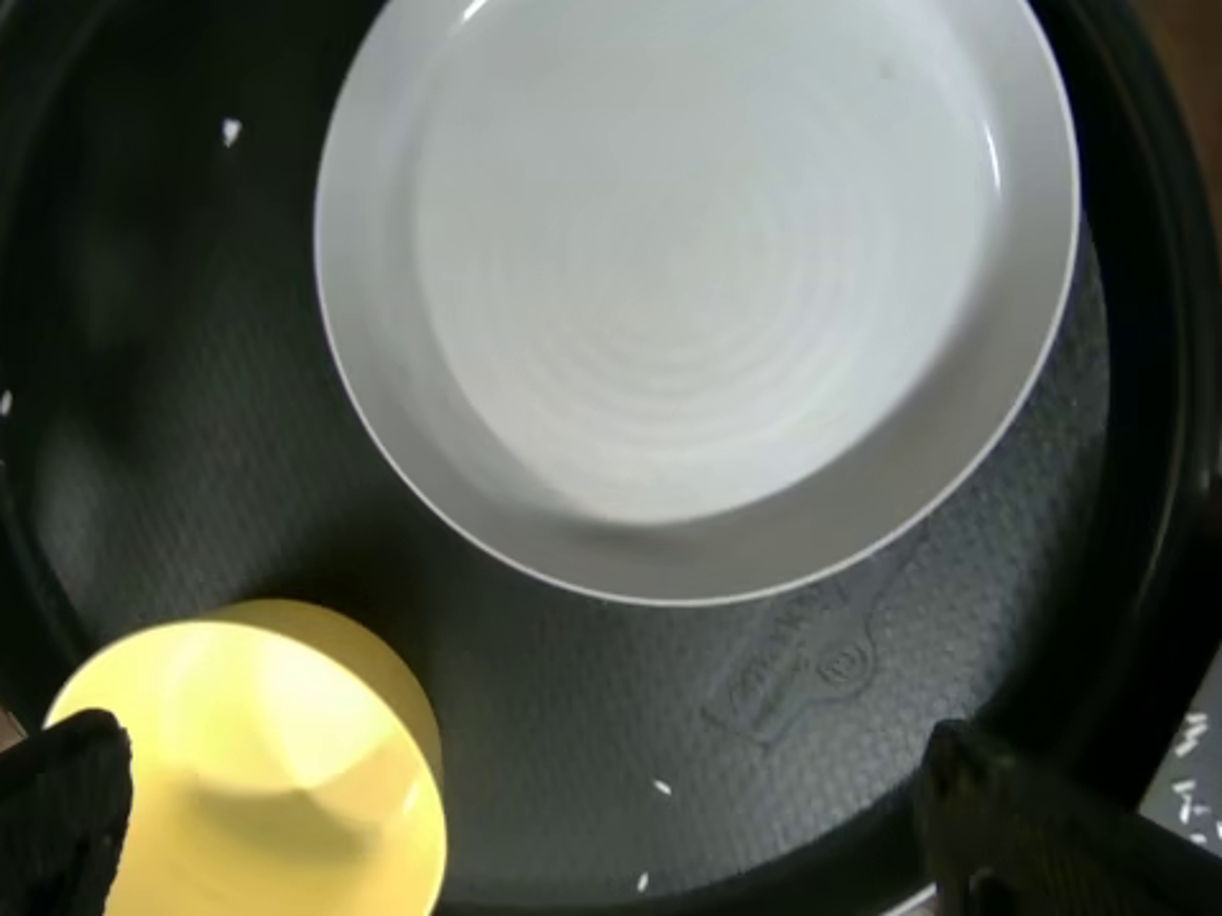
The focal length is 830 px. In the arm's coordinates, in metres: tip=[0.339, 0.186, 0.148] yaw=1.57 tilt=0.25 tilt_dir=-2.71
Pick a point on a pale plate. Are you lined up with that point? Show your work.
Pale plate: pixel (697, 213)
Going straight down, the gripper lands at: (575, 470)
Offset right in the image ≈ 0.031 m
Offset up in the image ≈ 0.072 m
Image right, in the arm's axes = (cos(yaw), sin(yaw)) = (cos(1.57), sin(1.57)) = (0.001, 1.000)
Image up, in the arm's axes = (-sin(yaw), cos(yaw)) = (-1.000, 0.001)
Move = offset right · image right + offset up · image up = 0.031 · (0.001, 1.000) + 0.072 · (-1.000, 0.001) = (-0.072, 0.031) m
Goal = tip + move = (0.339, 0.186) + (-0.072, 0.031) = (0.267, 0.217) m
Length of the move = √((-0.072)² + 0.031²) = 0.078 m
Lined up (within 0.02 m)? 0.078 ≥ 0.02, so no
